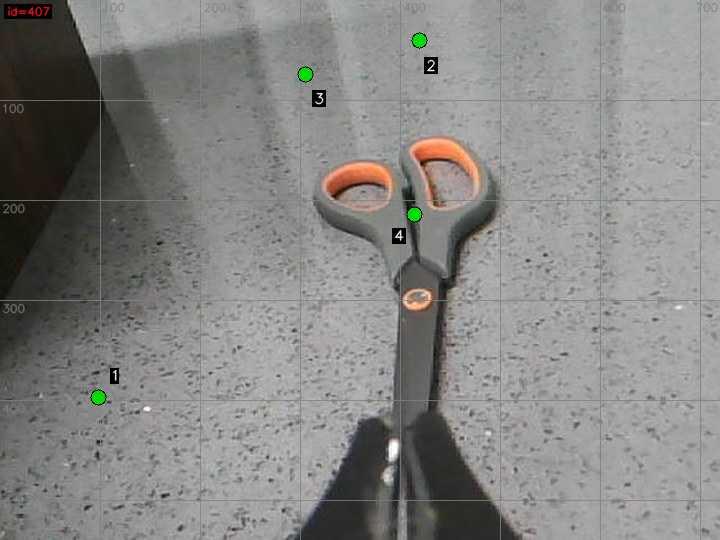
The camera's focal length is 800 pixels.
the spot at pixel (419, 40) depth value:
52cm.
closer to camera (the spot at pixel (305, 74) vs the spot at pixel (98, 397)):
The spot at pixel (98, 397).
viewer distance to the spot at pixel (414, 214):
35cm.
